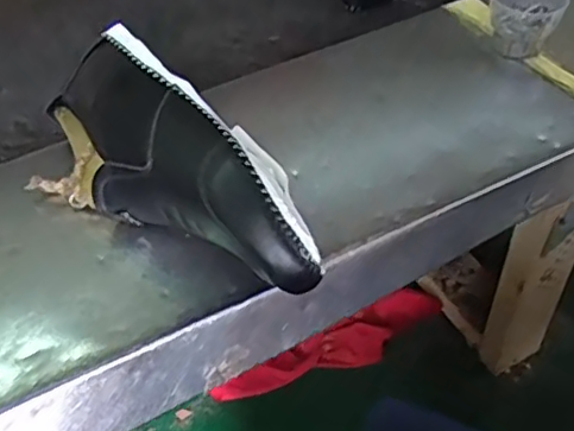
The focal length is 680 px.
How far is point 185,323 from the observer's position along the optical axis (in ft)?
1.420

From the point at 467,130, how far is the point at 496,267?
67.3 centimetres

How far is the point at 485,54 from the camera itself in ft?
2.012

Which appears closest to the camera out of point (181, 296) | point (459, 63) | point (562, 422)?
point (181, 296)

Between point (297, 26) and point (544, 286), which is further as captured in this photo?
point (544, 286)

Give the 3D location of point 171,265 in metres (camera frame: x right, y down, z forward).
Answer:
(-0.080, 0.035, 0.474)

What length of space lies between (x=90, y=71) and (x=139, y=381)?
231mm

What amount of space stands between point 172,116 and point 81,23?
1.262ft

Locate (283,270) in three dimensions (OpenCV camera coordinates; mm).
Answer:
(-2, 31, 391)

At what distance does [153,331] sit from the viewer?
0.432 metres

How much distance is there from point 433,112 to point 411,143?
0.147 ft

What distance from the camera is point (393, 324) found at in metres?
1.196

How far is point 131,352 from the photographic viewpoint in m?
0.421

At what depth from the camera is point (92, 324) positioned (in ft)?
1.428

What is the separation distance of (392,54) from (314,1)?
187 mm

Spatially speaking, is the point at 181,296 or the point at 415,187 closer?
the point at 181,296

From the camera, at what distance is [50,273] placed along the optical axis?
0.465 m

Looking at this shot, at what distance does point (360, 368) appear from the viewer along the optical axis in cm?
119.3

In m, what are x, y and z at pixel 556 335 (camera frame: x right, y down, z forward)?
(0.470, 0.209, 1.185)

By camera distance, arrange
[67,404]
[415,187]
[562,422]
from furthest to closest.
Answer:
[562,422]
[415,187]
[67,404]

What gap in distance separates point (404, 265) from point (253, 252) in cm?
13.9

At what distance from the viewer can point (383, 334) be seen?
3.917 ft

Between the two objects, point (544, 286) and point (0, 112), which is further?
point (544, 286)
